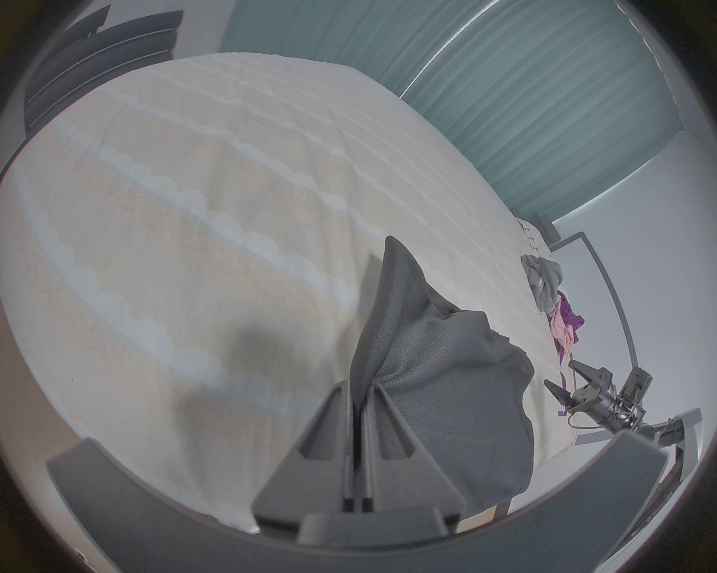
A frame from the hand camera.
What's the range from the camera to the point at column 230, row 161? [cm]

11.8 cm

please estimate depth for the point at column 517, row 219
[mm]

1176 mm

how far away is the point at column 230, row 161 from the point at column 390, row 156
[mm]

239 mm

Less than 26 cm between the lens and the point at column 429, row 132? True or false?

False

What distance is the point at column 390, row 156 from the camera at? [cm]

26.9 cm

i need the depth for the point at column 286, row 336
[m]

0.101 m

